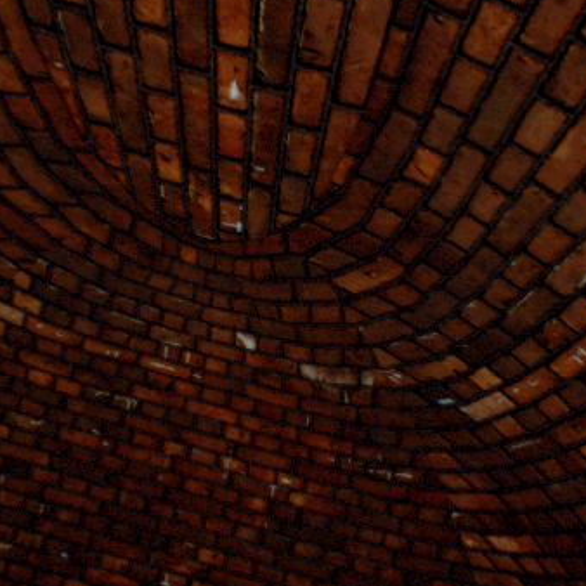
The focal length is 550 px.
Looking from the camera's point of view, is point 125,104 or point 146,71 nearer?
point 146,71

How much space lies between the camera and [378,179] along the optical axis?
62.9 inches

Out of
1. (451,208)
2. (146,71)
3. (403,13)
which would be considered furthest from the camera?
(451,208)

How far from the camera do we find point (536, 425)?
1.95 m

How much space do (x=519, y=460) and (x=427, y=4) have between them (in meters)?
1.68

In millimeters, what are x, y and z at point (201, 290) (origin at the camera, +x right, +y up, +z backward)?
(-383, 5, -2313)

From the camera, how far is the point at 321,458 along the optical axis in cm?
272

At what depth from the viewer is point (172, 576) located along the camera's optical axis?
2.89m

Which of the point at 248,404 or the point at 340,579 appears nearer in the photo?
the point at 248,404

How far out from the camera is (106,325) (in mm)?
2525

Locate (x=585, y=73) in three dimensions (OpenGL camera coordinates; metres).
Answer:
(0.56, 0.42, -1.11)

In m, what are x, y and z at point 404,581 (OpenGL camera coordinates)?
(0.58, -1.50, -2.82)

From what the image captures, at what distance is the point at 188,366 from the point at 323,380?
2.11 ft

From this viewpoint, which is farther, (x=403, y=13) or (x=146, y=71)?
(x=146, y=71)

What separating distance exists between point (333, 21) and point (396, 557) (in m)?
2.57

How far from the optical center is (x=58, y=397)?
109 inches

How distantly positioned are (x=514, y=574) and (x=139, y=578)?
74.4 inches

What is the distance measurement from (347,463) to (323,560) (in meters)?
0.60

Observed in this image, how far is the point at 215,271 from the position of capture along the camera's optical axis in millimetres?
2223

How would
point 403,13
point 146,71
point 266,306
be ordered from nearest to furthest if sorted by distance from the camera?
point 403,13
point 146,71
point 266,306

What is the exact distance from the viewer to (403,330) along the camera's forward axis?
2086 mm

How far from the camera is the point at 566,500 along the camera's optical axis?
203 centimetres

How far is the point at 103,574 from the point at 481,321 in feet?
7.93
